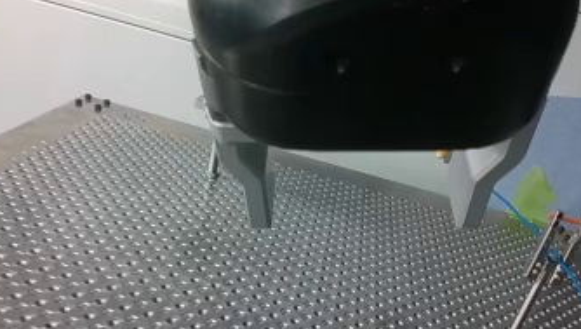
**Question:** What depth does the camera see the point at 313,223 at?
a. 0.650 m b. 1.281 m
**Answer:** a. 0.650 m

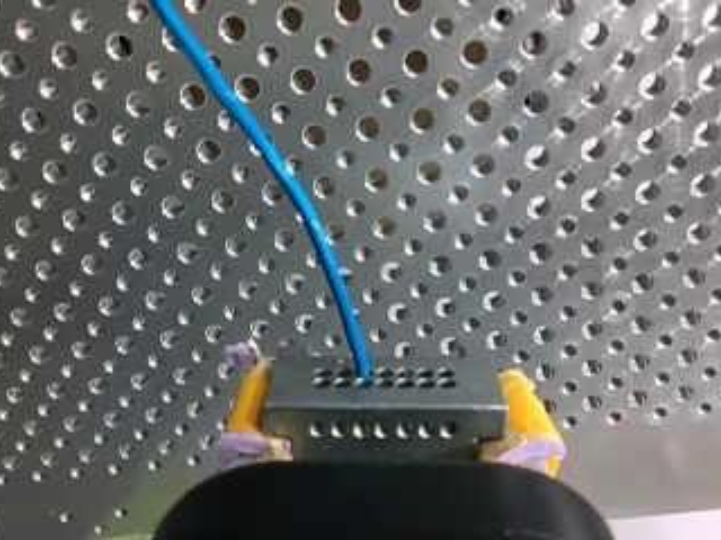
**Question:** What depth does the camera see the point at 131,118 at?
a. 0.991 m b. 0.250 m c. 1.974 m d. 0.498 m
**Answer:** b. 0.250 m

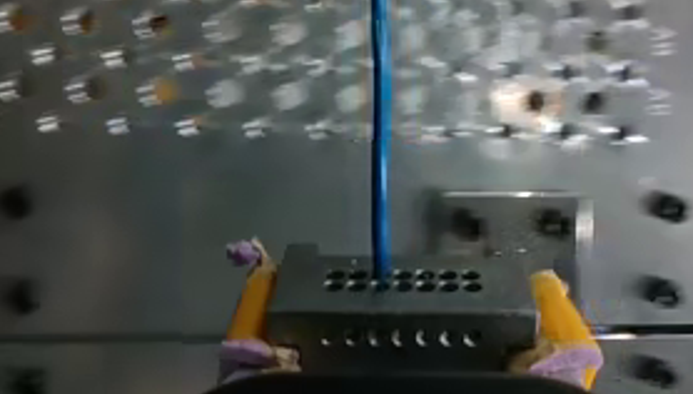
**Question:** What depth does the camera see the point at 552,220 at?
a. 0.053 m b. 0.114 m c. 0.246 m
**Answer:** c. 0.246 m

